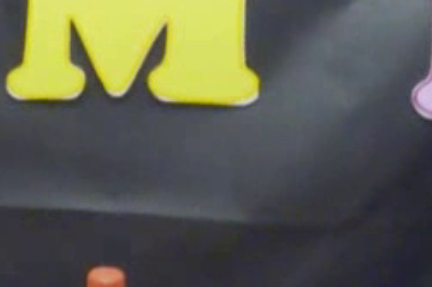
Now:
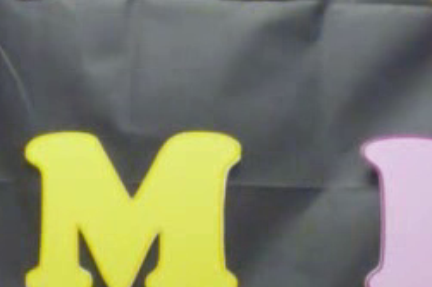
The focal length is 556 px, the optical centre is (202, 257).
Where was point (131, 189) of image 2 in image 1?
out of view
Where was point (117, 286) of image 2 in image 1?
[115, 84]
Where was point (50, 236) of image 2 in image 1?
[37, 29]
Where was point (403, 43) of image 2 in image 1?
out of view
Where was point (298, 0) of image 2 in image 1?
out of view
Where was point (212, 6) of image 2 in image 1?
out of view
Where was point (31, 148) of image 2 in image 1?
out of view
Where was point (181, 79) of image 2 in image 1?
out of view
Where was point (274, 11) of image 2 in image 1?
out of view
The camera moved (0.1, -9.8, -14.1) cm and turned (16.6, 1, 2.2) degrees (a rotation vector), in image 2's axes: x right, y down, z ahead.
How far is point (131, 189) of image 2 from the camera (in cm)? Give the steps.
Same point in image 1: out of view, so can't triangulate
Depth: about 91.7 cm
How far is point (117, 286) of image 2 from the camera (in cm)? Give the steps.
Same point in image 1: (115, 84)
Lens distortion: too large to triangulate
Depth: about 92.5 cm
